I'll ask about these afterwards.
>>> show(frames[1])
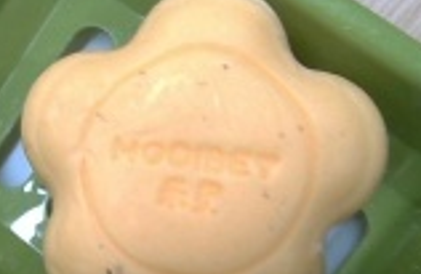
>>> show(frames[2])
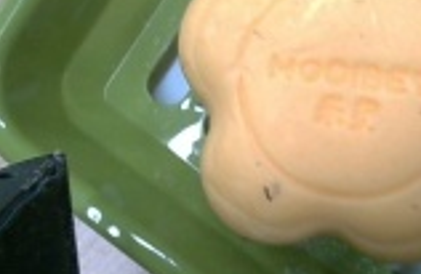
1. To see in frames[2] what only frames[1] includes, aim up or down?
Up.
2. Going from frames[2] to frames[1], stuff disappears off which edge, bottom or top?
Bottom.
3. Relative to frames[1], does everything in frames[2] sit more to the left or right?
Right.
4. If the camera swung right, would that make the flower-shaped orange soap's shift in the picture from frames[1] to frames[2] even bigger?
No.
